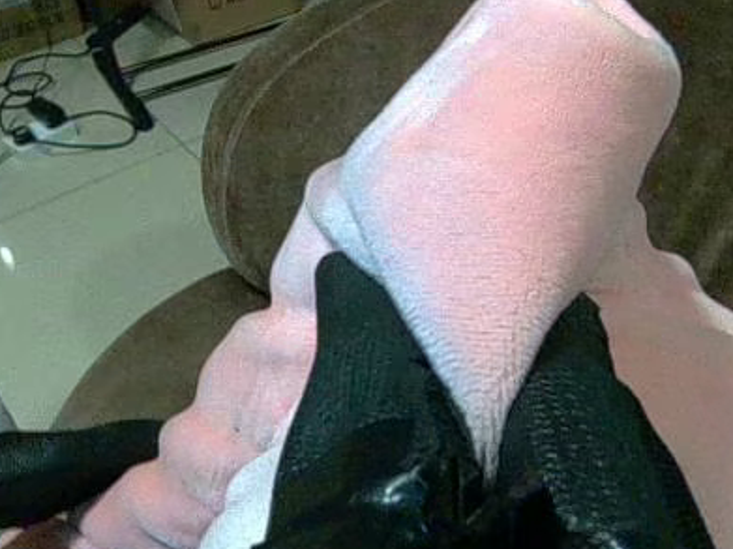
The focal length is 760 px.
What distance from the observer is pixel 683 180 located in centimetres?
53.8

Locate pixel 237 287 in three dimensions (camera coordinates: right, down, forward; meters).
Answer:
(-0.136, 0.012, 0.803)

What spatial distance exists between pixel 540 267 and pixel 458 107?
1.9cm

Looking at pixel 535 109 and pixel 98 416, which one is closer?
pixel 535 109

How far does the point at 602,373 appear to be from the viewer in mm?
66

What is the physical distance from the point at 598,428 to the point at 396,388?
0.017m

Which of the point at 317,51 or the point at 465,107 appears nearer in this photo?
the point at 465,107

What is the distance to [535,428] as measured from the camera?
62 mm

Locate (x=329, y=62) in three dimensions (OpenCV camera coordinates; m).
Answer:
(-0.034, -0.187, 0.658)

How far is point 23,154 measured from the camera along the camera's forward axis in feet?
5.451

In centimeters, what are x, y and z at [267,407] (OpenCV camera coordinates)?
(-1.7, 2.2, 12.9)

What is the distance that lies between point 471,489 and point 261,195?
65.2 centimetres

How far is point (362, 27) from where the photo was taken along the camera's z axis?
25.71 inches

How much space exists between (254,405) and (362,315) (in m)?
0.069

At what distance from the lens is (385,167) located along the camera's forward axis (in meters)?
0.077

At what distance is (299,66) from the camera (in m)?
0.666

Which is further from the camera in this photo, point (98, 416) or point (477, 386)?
point (98, 416)

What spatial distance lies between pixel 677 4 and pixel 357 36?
265 millimetres

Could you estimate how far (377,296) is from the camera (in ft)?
0.235

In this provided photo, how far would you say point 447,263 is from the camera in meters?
0.070

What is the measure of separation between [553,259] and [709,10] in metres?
0.549
